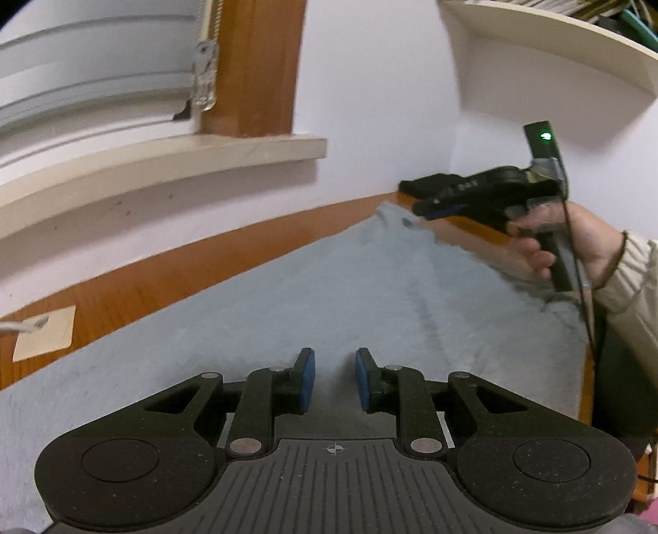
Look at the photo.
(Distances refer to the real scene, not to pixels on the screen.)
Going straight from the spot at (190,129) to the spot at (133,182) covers 0.180 m.
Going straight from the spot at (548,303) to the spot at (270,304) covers 0.285 m.
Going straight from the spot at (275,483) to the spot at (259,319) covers 0.177 m.
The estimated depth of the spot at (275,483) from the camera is 0.048 m.
